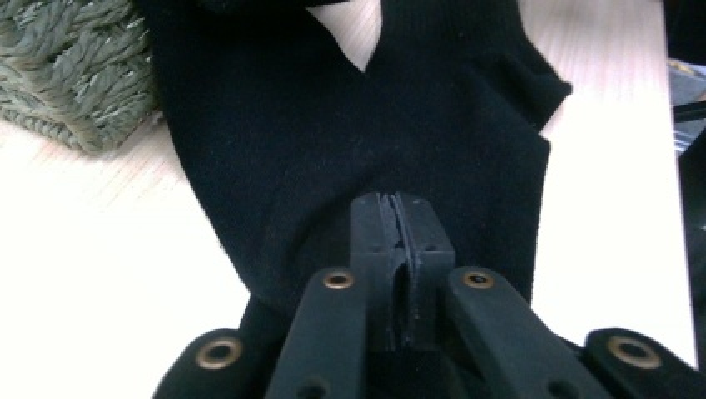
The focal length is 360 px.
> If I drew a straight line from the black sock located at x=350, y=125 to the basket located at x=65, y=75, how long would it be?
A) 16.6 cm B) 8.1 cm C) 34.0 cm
B)
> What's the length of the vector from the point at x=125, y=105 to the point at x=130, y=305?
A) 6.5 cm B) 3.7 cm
A)
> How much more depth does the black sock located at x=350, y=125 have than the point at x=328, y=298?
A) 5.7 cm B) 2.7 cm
A)
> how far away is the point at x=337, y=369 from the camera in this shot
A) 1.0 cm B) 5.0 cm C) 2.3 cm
B)
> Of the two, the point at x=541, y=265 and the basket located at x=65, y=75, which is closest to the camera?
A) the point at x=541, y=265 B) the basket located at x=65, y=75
B)
